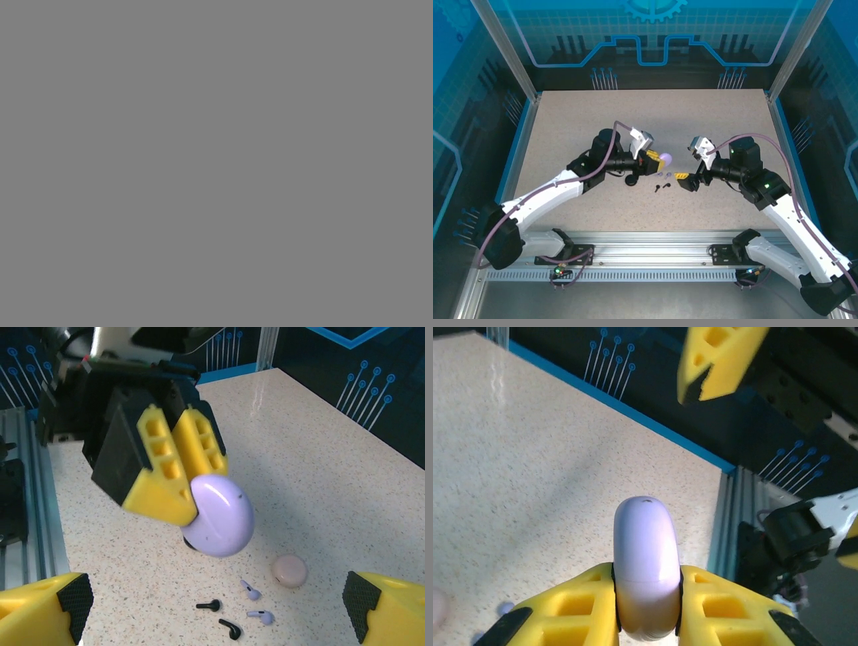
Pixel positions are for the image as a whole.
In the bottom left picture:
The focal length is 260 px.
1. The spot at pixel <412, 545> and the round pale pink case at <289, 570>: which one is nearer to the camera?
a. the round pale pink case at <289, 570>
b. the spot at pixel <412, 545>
a. the round pale pink case at <289, 570>
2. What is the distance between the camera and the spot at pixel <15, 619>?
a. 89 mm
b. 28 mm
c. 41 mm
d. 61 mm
d. 61 mm
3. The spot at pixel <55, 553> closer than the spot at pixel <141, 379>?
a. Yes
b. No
b. No
